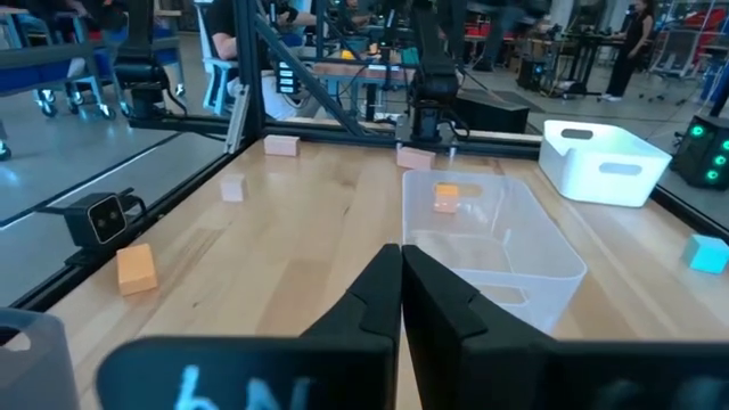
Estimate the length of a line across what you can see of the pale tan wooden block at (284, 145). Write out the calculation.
Physical size ≈ 6.3 cm
Edge pixels: (264, 144), (297, 146)
Apparent size = sqrt((297 - 264)^2 + (146 - 144)^2) = 33 px
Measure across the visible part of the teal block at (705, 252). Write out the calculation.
Physical size ≈ 3.8 cm
Edge pixels: (702, 270), (709, 237)
Apparent size = sqrt((709 - 702)^2 + (270 - 237)^2) = 34 px
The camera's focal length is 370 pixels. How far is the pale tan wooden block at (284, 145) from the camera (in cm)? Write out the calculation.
Depth = focal length * physical size / apparent size = 370 * 6.3 / 33 = 70.6 cm
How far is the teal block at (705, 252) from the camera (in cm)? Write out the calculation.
Depth = focal length * physical size / apparent size = 370 * 3.8 / 34 = 41.4 cm
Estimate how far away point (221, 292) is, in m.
0.349
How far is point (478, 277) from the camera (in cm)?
27.0
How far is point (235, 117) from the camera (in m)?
0.731
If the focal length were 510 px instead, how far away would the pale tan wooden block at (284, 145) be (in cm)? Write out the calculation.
Depth = focal length * physical size / apparent size = 510 * 6.3 / 33 = 97.4 cm
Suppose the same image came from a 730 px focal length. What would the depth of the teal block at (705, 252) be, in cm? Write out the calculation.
Depth = focal length * physical size / apparent size = 730 * 3.8 / 34 = 81.6 cm
